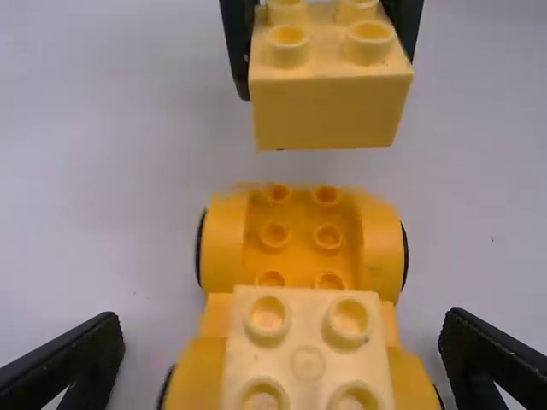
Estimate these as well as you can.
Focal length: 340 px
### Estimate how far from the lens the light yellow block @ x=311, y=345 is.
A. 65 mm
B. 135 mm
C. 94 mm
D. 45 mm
A. 65 mm

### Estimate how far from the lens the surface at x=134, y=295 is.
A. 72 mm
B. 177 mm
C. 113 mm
C. 113 mm

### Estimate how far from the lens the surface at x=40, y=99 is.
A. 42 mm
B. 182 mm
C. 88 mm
B. 182 mm

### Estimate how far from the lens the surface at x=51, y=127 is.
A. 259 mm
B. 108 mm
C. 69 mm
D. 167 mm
D. 167 mm

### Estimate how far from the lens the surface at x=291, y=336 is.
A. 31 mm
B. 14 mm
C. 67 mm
C. 67 mm

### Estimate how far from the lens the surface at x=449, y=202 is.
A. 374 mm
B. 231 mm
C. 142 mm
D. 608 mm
C. 142 mm

